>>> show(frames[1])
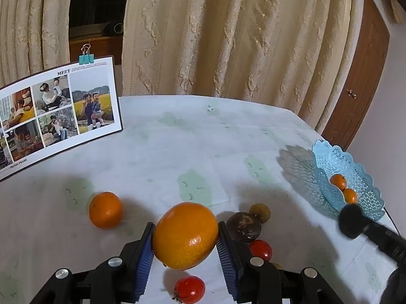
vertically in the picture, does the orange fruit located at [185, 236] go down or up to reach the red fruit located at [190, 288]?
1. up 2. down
2

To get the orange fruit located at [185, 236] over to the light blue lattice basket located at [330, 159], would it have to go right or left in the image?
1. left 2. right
2

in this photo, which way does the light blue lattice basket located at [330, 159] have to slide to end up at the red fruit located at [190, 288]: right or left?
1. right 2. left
2

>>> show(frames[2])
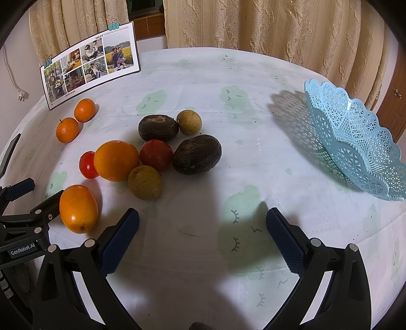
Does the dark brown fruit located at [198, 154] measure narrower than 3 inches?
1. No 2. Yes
2

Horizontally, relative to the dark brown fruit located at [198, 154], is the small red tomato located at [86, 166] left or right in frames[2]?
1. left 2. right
1

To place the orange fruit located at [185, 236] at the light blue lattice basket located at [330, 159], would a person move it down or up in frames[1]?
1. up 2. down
1

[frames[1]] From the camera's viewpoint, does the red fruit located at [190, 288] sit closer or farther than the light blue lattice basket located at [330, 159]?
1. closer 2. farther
1

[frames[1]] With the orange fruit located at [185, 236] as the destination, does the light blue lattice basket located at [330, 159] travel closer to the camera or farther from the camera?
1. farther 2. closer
2

